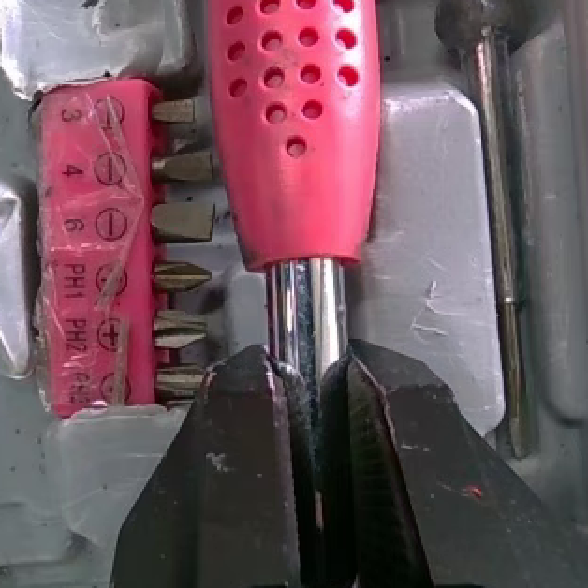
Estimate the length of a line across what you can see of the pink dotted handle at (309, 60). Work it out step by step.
Actual size: about 2.1 cm
Endpoints: (211, 65), (377, 57)
Size in the image = sqrt((377 - 211)^2 + (65 - 57)^2) = 166 px
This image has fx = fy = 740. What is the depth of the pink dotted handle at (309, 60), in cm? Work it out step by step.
Distance = focal length * actual size / size in the image = 740 * 2.1 / 166 = 9.4 cm
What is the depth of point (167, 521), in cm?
6.7
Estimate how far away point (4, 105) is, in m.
0.113
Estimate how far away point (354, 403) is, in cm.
8.9
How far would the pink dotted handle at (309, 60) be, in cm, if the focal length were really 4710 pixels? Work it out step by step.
Distance = focal length * actual size / size in the image = 4710 * 2.1 / 166 = 59.6 cm
